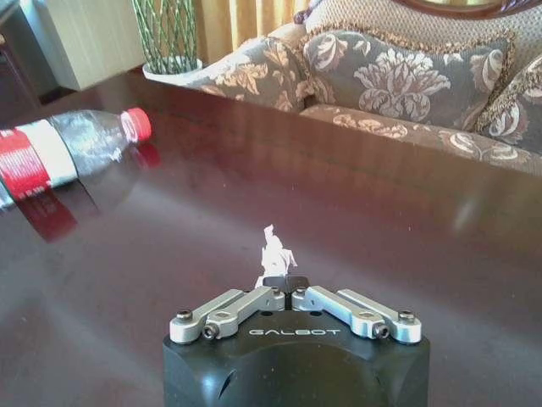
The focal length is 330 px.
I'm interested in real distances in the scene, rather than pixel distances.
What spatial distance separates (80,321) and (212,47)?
8.283 feet

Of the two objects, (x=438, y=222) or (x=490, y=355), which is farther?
(x=438, y=222)

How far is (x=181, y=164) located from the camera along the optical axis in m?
0.352

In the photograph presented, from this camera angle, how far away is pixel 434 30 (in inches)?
46.94

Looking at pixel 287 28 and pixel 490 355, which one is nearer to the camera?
pixel 490 355

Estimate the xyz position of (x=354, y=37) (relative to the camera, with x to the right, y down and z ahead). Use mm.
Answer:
(311, -600, 1173)

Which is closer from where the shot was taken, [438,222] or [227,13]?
[438,222]

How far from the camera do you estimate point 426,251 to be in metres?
0.257

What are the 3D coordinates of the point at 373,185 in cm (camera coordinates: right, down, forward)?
(10.1, -2.0, 31.6)

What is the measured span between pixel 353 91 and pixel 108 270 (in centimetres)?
116.1

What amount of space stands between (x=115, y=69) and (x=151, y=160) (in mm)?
2418

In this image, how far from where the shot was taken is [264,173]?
33.4 cm

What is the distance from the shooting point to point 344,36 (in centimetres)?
118.1

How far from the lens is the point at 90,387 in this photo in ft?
0.633

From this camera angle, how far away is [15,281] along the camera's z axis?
9.82 inches

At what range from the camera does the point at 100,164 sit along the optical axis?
0.332m

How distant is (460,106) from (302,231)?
1091mm

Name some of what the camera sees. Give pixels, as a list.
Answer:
- small white scrap (273, 253)
